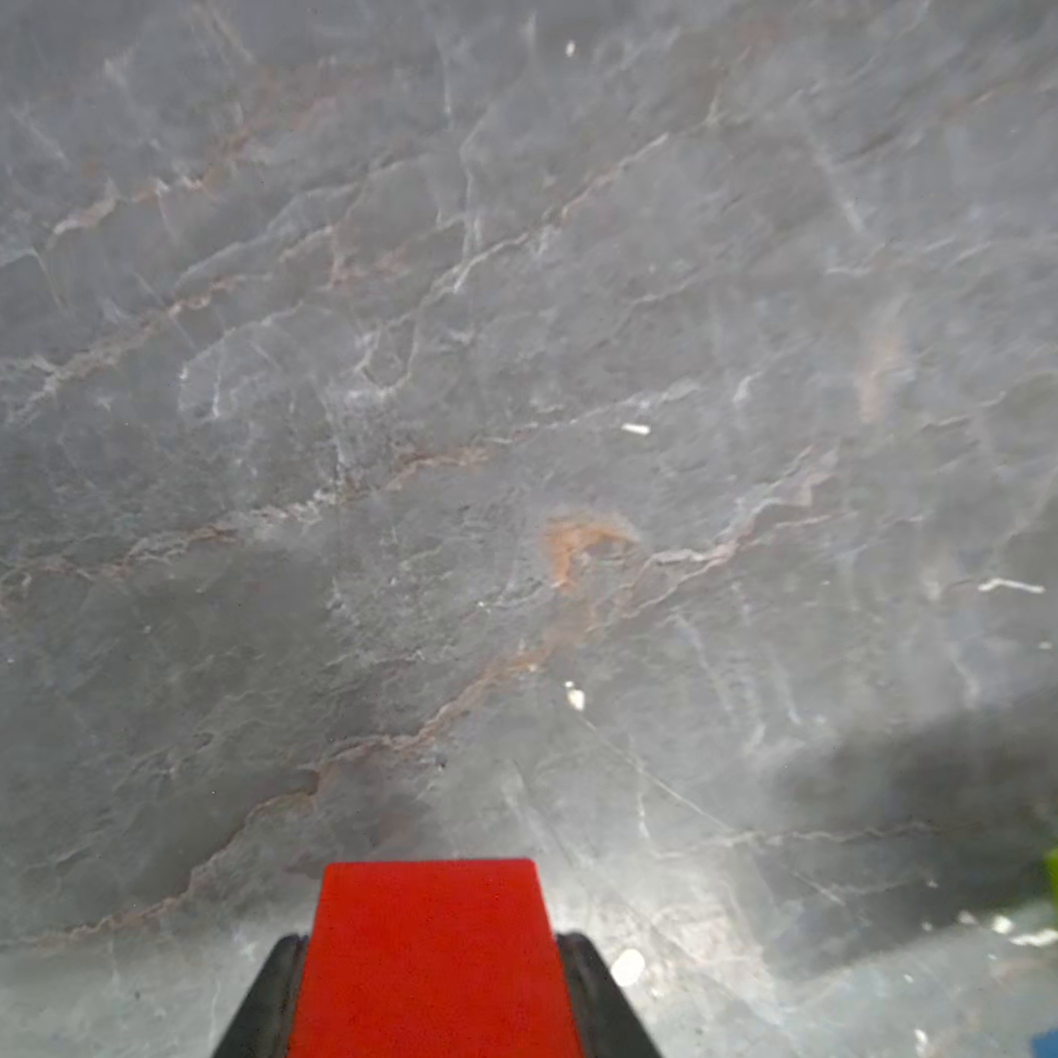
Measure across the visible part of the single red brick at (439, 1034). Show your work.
True size ≈ 3.1 cm
Edges: (289, 1034), (579, 1034)
Apparent size = 579 - 289 = 290 px
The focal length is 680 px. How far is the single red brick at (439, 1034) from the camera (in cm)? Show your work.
Distance = focal length × true size / apparent size = 680 × 3.1 / 290 = 7.3 cm
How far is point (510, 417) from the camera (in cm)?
13.6
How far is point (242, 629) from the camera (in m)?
0.13
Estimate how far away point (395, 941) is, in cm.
8.5
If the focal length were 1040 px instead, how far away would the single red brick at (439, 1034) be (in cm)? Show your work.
Distance = focal length × true size / apparent size = 1040 × 3.1 / 290 = 11.1 cm
